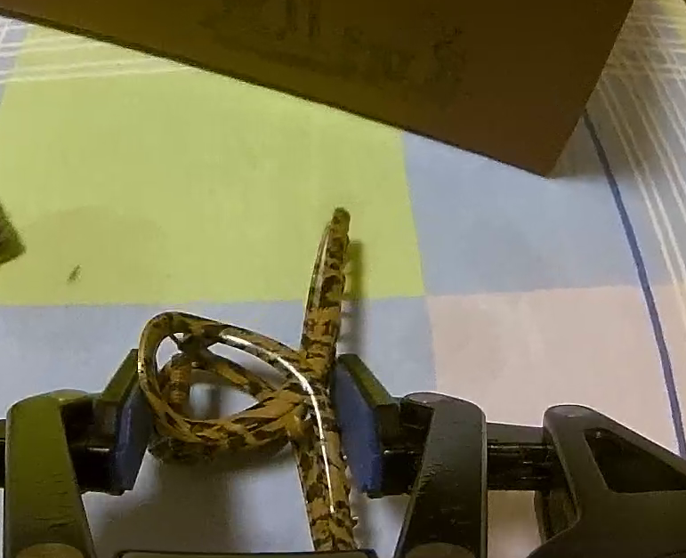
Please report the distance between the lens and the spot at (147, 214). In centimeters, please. I'd estimate 20.1 cm.
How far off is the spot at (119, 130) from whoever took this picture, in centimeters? Roughly 21.7 cm from the viewpoint.
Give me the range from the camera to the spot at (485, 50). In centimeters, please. It's about 18.2 cm away.
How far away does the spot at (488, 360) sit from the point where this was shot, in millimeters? About 187 mm from the camera.
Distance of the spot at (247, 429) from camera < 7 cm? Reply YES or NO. NO
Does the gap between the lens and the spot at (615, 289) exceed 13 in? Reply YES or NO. NO
